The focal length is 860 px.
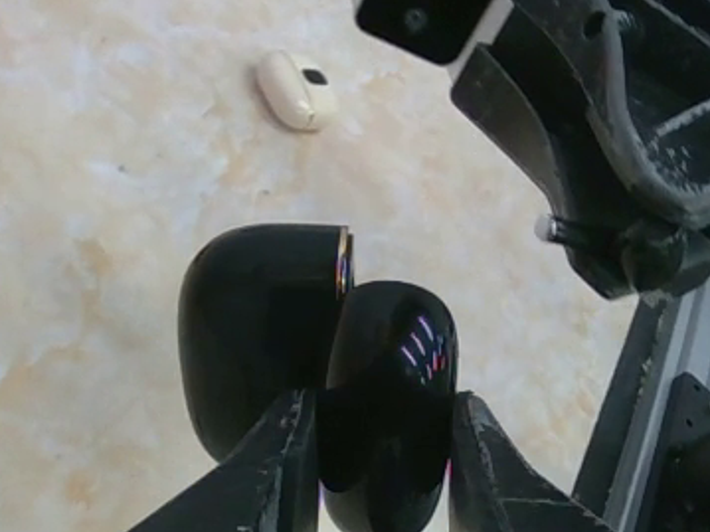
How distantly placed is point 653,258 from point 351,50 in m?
0.465

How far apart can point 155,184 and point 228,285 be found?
0.313m

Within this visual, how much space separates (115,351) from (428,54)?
0.613 feet

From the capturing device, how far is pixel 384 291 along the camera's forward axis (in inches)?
5.28

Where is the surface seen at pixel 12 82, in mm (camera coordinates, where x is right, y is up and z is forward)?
(-168, 90, 428)

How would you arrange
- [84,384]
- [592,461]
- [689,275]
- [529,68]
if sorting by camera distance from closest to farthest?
1. [689,275]
2. [529,68]
3. [84,384]
4. [592,461]

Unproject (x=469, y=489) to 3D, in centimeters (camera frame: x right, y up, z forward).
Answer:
(1.4, -2.7, 10.3)

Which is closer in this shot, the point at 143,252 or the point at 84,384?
the point at 84,384

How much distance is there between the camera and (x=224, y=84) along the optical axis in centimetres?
51.7

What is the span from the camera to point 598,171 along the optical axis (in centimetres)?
20.6

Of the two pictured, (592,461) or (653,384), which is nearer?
(592,461)

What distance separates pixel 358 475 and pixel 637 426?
0.471 m

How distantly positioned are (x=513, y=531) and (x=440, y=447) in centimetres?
4.9

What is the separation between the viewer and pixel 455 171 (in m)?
0.605

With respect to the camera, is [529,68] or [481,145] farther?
[481,145]

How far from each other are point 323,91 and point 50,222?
19.9 centimetres

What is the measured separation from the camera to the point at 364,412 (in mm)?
130

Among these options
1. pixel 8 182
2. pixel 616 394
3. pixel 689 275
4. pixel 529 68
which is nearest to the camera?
pixel 689 275

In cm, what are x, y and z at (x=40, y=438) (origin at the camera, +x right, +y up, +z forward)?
(-12.4, -6.8, 33.7)

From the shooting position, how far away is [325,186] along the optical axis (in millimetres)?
517

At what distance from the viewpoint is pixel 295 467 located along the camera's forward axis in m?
0.108

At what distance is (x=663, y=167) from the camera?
185 millimetres

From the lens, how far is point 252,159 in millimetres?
494
